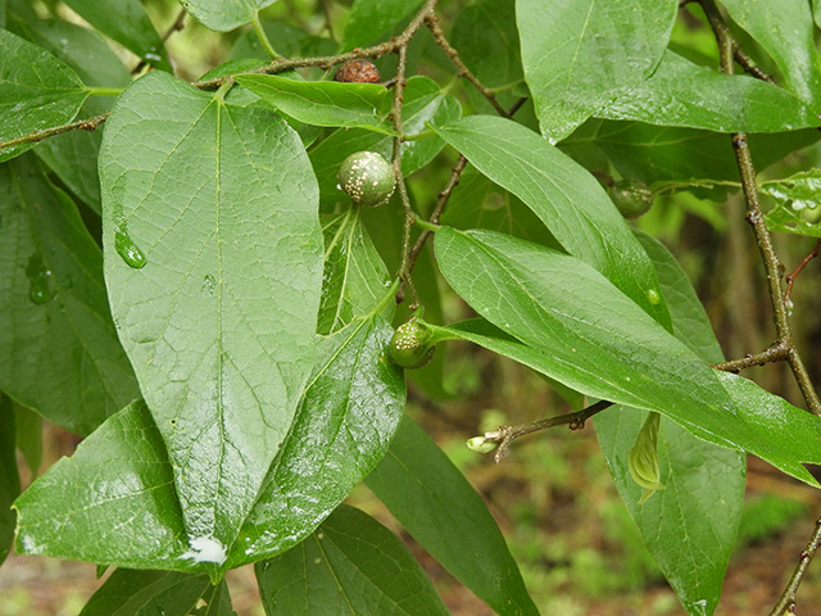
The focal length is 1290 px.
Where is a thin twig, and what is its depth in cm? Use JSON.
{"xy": [461, 64], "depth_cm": 25.5}
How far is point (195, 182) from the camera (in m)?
0.207
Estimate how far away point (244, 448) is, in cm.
18.7
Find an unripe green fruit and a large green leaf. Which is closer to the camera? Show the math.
Unripe green fruit: pixel (367, 179), depth ≈ 22.3 cm
Large green leaf: pixel (212, 284), depth ≈ 19.6 cm
Comparison: 19.6 < 22.3
Closer: large green leaf
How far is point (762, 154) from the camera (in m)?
0.277
